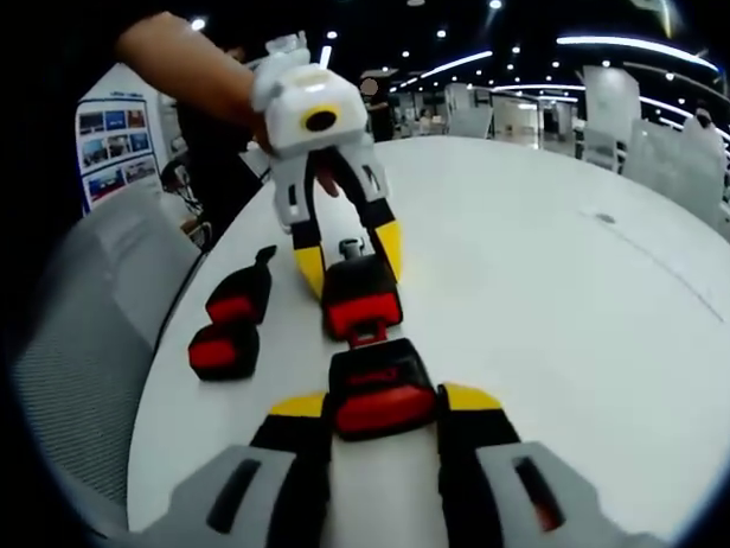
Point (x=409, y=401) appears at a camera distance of 10 cm.
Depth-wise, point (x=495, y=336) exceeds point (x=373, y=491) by 6 cm.
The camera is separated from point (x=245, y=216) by 52 cm.
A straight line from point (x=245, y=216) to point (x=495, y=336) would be 55 cm long.
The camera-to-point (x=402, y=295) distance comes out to 19 cm.
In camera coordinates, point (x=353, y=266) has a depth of 19 cm.
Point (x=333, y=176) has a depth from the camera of 22 cm.
